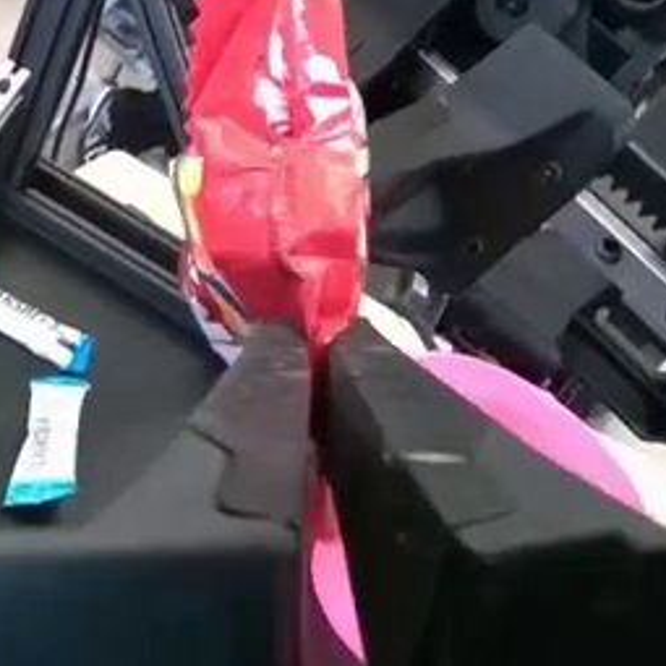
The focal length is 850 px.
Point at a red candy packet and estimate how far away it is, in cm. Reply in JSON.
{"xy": [272, 163], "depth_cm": 10.6}
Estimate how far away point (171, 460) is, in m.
0.069
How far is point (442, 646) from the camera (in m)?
0.062
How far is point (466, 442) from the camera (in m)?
0.071
